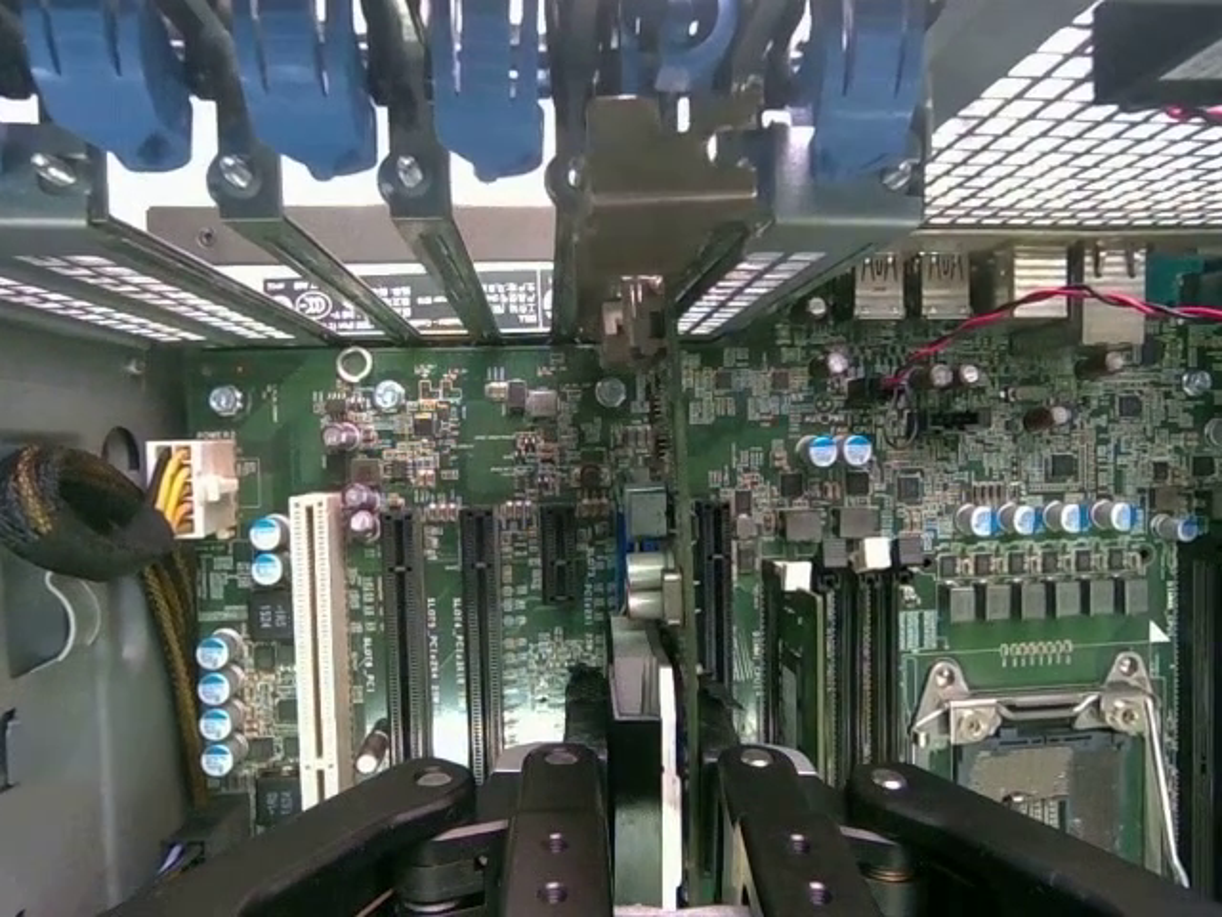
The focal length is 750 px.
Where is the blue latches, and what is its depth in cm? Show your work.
Pixel: (480, 79)
Edges: (435, 92), (537, 86)
Size in pixels = √((537 - 435)² + (92 - 86)²) = 102 px
Actual size ≈ 1.1 cm
Distance = focal length · actual size / size in pixels = 750 · 1.1 / 102 = 8.1 cm
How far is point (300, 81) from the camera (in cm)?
7.6
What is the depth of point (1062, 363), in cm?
21.3
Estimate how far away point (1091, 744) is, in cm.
21.4
